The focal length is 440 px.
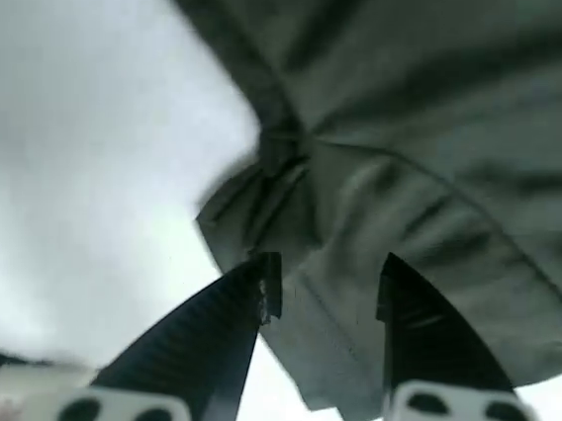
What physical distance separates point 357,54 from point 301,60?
0.053 ft

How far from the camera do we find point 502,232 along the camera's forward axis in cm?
14.8

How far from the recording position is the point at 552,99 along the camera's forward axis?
0.123 m

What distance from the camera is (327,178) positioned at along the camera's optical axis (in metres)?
0.141

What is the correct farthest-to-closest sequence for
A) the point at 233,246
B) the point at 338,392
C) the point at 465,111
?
1. the point at 338,392
2. the point at 233,246
3. the point at 465,111

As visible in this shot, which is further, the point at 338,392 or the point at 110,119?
the point at 338,392

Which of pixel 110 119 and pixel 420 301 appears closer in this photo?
pixel 420 301

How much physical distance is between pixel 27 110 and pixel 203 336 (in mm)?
103

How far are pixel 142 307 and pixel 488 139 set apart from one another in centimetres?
14.6

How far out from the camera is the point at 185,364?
89mm

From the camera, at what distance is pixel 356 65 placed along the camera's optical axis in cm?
12.7

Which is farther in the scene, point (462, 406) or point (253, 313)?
point (253, 313)

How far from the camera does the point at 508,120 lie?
12.8cm

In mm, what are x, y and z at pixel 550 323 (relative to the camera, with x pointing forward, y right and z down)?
(160, 99, 42)

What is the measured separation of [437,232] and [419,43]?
6.1 centimetres

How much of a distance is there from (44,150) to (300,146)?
0.288ft

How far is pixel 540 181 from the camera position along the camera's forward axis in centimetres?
13.5

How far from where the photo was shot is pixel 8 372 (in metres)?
0.214

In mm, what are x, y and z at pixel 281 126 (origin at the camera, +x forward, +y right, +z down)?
(140, 0, -26)

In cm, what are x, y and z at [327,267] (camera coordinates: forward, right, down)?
(15.9, 1.7, 2.0)

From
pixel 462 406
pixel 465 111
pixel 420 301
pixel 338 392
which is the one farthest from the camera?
pixel 338 392

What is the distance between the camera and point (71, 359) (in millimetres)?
211

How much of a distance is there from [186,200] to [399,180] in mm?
74
